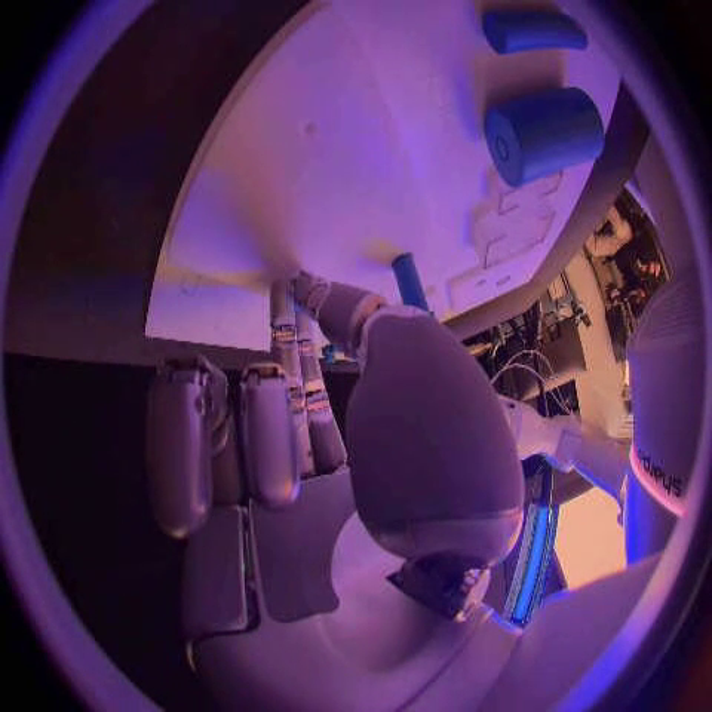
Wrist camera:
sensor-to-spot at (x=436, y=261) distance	16.2 cm.
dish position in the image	Not in view.
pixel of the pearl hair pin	No pearl hair pin in view.
